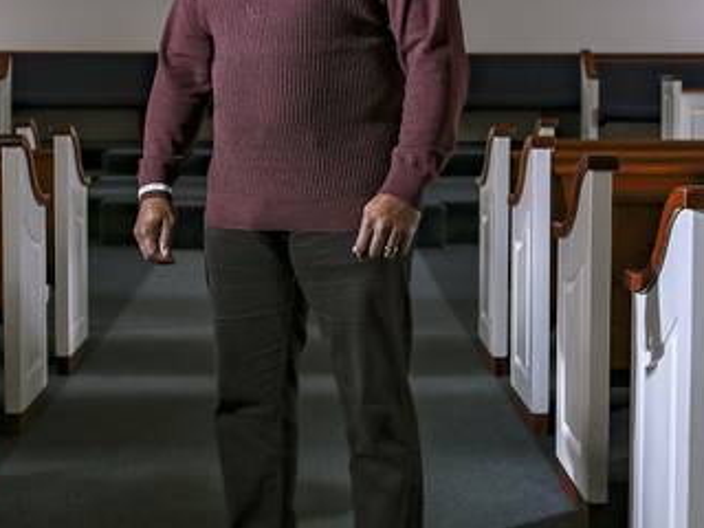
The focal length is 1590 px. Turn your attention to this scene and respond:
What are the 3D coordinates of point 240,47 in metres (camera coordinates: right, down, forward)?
(-0.16, -0.32, 2.34)

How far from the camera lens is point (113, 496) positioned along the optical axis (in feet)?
11.3

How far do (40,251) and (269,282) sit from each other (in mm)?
2114

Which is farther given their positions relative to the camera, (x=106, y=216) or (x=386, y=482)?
(x=106, y=216)

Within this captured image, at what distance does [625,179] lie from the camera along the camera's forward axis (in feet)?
12.6

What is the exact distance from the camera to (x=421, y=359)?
5.03 m

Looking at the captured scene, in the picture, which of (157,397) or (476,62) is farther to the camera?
(476,62)

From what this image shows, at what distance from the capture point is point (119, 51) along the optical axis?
11569 millimetres

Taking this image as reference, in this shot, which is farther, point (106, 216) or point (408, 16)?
point (106, 216)

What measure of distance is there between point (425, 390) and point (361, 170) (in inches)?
91.5

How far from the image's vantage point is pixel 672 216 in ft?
8.09

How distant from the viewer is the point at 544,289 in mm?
4060

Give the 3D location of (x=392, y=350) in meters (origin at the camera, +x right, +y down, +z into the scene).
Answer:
(0.06, 0.13, 2.35)

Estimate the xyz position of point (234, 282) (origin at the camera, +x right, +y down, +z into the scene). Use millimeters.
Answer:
(-178, 28, 2412)

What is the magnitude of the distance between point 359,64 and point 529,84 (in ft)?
29.2

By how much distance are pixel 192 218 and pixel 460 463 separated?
417 centimetres

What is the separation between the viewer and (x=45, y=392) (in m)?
4.43

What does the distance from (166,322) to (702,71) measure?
5.23 m

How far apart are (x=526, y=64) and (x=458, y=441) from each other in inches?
293

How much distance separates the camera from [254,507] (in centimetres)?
254

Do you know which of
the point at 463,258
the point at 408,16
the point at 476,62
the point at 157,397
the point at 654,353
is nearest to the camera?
the point at 408,16

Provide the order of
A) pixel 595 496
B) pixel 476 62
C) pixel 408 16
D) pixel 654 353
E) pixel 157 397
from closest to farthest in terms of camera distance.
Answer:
pixel 408 16
pixel 654 353
pixel 595 496
pixel 157 397
pixel 476 62

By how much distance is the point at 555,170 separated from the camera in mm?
4316
